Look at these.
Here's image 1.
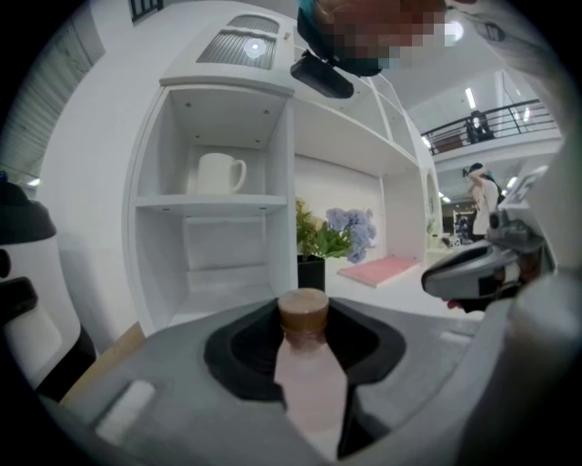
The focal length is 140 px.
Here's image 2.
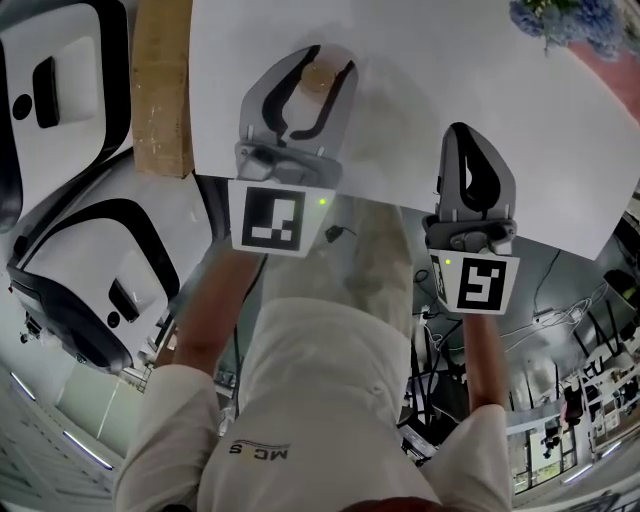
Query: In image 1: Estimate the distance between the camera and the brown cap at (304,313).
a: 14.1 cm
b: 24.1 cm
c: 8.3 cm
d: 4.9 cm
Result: c: 8.3 cm
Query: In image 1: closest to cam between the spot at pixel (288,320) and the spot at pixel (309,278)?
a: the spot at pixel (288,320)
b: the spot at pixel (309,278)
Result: a: the spot at pixel (288,320)
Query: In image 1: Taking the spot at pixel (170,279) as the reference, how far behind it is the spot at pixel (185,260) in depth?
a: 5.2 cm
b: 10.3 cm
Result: b: 10.3 cm
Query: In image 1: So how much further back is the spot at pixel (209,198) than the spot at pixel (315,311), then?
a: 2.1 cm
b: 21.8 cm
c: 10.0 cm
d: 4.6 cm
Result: c: 10.0 cm
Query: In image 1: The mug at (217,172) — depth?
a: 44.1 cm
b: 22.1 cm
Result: b: 22.1 cm
